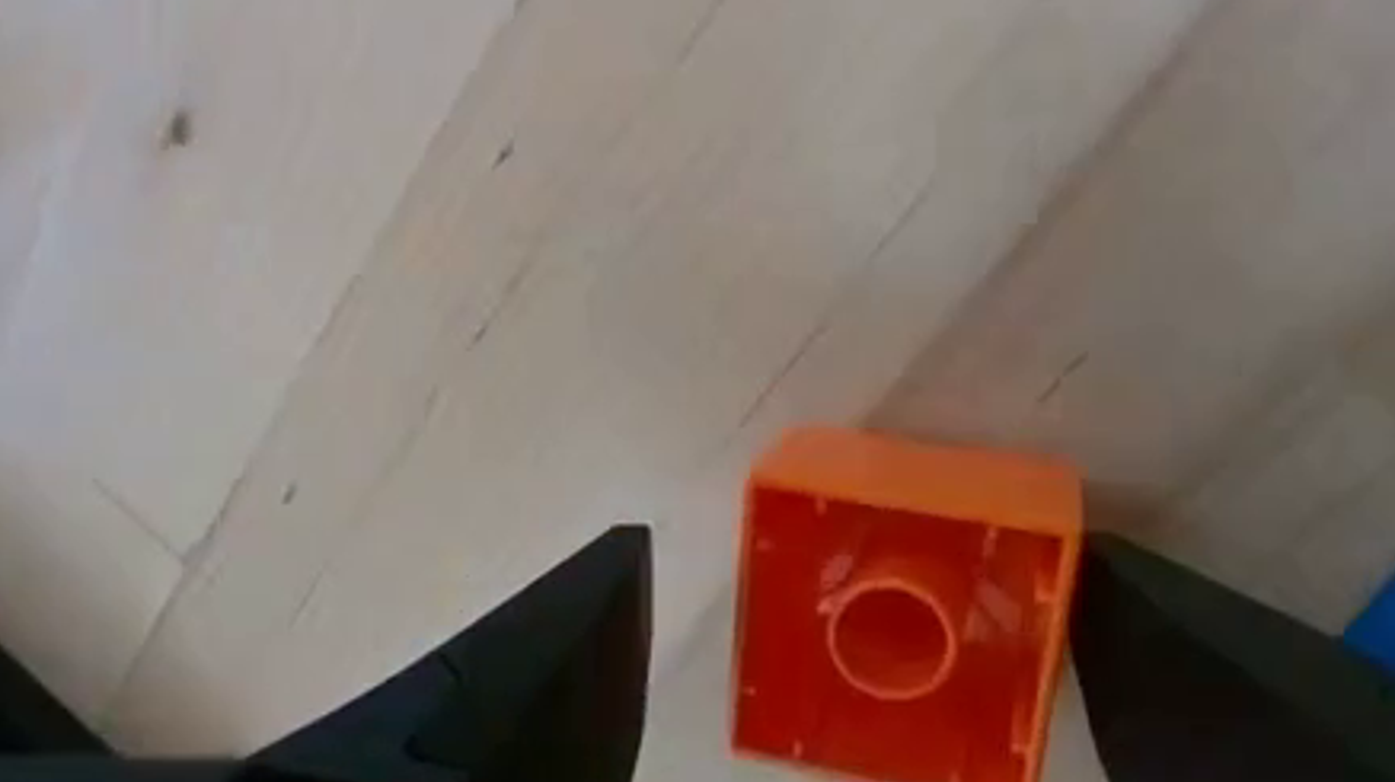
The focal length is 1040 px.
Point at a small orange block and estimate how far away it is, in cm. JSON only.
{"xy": [898, 617], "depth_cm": 10.7}
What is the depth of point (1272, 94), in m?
0.10
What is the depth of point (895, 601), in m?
0.11
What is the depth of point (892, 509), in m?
0.10
